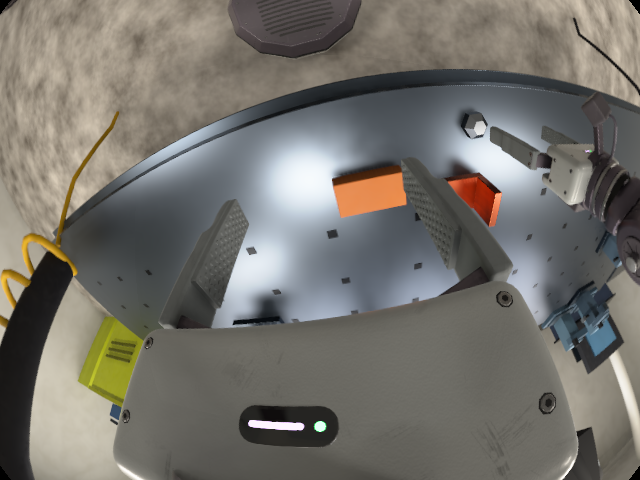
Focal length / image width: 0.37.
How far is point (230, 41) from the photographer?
2.668ft

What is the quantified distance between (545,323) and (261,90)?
7.187ft

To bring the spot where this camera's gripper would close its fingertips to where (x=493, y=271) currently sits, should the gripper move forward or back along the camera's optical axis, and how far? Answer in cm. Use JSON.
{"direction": "back", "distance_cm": 8.6}

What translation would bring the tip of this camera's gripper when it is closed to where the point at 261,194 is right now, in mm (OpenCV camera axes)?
(-115, -61, 307)

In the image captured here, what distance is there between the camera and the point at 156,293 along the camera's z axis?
26.78 inches

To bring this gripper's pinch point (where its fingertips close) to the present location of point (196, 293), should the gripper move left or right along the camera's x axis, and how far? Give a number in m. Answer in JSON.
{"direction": "left", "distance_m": 0.055}

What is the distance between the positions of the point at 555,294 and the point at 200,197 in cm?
156.7

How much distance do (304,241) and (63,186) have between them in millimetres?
2491

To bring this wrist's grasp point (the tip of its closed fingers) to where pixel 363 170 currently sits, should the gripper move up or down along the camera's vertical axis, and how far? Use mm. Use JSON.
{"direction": "up", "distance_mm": 99}

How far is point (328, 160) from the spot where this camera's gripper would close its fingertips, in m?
0.287

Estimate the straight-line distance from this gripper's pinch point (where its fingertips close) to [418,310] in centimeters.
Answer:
11.0

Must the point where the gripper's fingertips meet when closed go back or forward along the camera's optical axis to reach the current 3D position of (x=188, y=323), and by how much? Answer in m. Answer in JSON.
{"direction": "back", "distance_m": 0.066}

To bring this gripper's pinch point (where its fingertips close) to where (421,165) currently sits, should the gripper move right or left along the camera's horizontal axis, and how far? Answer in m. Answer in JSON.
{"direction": "right", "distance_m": 0.056}

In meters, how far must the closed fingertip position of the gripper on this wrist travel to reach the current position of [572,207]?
0.287

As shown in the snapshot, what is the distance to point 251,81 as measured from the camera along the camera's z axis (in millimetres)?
966

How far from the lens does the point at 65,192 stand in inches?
49.11

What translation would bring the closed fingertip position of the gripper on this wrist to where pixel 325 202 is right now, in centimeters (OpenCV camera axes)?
(1.2, -4.5, 32.0)

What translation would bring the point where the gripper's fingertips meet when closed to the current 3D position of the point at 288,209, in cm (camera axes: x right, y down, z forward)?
(-6.3, -3.3, 33.0)

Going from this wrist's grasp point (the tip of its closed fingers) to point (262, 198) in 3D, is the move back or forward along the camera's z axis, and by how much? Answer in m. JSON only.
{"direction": "forward", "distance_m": 0.313}

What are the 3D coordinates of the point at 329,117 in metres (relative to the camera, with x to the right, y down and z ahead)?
(0.016, -0.204, 0.356)
